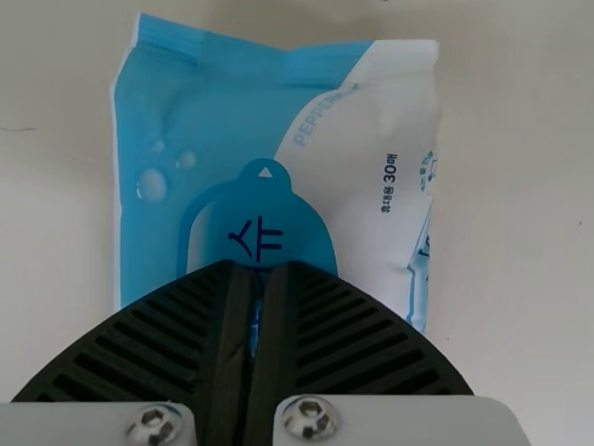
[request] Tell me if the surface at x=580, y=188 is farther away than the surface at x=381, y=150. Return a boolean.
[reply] true
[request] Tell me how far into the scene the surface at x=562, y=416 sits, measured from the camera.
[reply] 17.1 centimeters
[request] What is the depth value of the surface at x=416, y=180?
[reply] 12.1 centimeters
